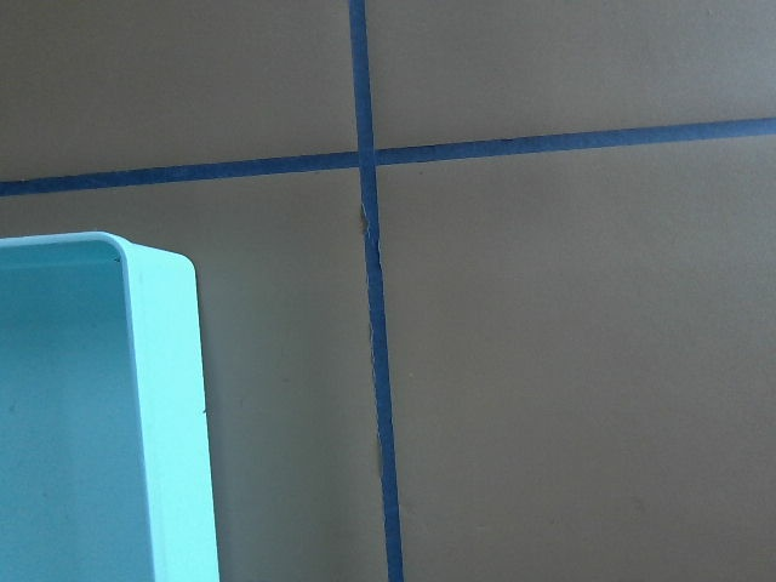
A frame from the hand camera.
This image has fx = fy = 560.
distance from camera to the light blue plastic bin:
37.5 centimeters
